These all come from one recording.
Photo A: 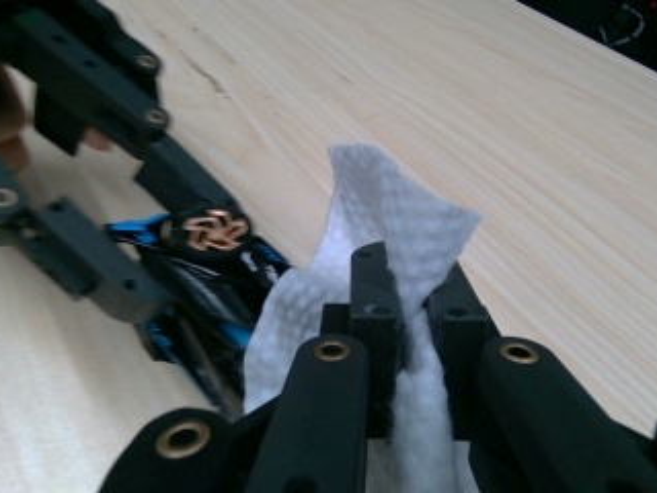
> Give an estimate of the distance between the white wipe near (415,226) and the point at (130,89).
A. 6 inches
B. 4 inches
B.
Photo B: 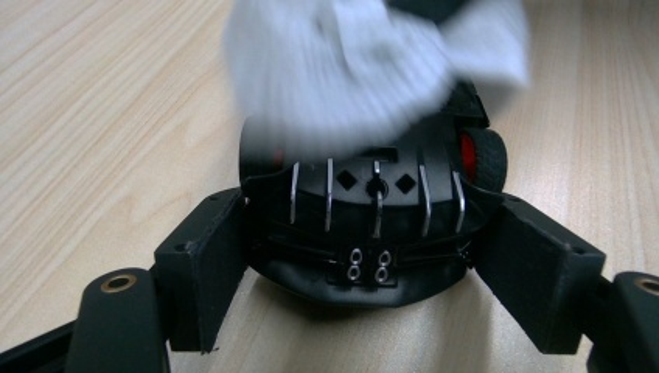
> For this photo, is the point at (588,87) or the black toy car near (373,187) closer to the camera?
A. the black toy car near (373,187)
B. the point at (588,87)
A.
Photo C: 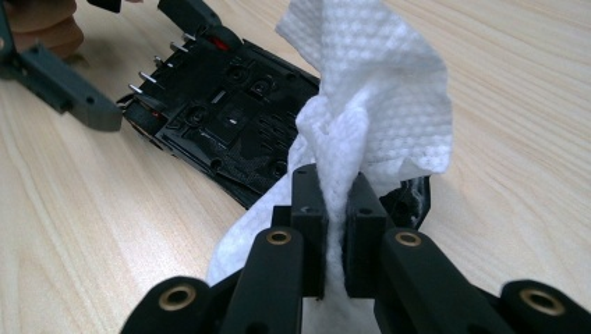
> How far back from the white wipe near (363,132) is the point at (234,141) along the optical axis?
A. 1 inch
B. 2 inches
B.
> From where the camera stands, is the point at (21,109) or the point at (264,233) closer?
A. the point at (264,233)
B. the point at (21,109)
A.
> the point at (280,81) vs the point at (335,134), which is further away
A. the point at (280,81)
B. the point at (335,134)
A.
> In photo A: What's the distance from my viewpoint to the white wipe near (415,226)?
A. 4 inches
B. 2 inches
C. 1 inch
A.
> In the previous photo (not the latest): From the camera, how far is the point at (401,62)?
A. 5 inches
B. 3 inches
B.
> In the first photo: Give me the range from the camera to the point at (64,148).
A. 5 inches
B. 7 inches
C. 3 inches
B.
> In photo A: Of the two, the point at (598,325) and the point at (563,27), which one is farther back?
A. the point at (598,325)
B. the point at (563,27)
B.
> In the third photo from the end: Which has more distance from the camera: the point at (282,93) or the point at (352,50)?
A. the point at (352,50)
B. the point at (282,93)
A.
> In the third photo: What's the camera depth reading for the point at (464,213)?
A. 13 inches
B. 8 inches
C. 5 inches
C.
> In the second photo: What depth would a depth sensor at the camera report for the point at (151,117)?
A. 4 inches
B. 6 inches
B.
